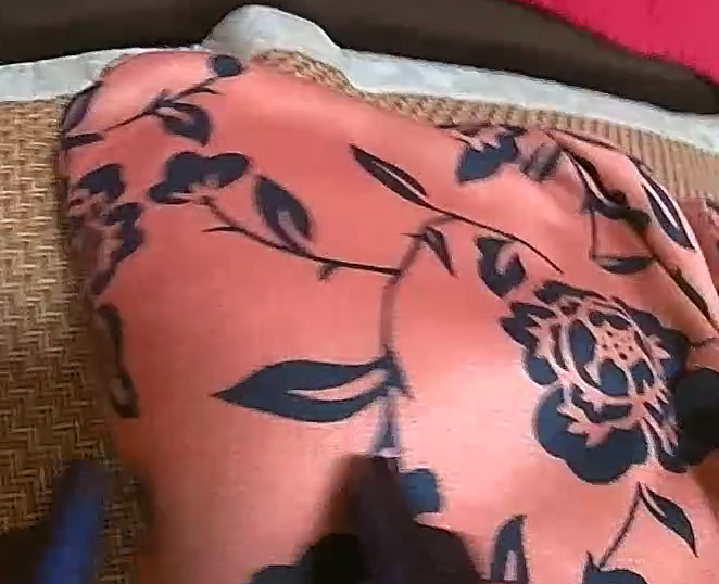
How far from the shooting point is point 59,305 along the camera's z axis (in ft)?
0.690

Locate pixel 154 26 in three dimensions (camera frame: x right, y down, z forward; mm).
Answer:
(-105, -143, 326)

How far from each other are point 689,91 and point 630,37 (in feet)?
0.415

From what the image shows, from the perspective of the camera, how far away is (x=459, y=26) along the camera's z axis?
0.421 m

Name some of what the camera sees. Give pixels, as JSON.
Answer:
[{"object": "orange flowered cloth", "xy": [336, 339]}]

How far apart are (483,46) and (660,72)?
211 millimetres

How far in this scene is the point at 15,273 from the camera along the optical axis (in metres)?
0.212

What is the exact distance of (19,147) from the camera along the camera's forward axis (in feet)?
0.802

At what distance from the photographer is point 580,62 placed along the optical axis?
0.492 meters

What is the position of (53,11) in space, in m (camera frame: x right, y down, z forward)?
(-0.151, -0.147, 0.297)

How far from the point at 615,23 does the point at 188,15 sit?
0.334m

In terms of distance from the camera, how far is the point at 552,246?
0.215 m

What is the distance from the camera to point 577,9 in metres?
0.447

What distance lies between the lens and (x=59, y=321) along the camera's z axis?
0.207 metres
